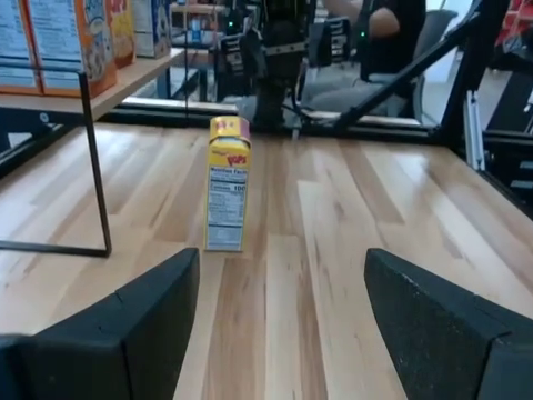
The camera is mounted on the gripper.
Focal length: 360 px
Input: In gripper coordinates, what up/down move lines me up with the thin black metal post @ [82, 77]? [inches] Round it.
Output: Up: 2 inches
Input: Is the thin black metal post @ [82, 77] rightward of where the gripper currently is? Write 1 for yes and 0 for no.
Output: 0
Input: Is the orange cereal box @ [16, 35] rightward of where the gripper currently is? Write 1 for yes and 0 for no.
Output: 0
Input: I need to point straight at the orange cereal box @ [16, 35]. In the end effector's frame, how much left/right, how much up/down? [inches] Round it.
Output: Left: 8 inches, up: 3 inches
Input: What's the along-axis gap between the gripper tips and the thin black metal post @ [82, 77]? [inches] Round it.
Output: Approx. 8 inches
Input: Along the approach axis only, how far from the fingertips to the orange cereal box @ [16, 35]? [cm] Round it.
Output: Approx. 23 centimeters
